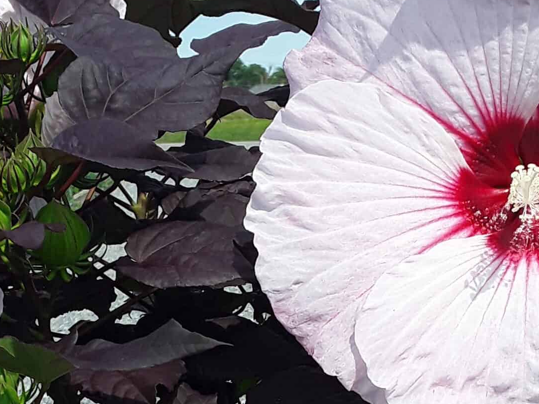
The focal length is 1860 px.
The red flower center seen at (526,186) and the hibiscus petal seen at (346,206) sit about 3 inches from each other.
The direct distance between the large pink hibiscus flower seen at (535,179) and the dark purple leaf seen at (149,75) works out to 6 inches.
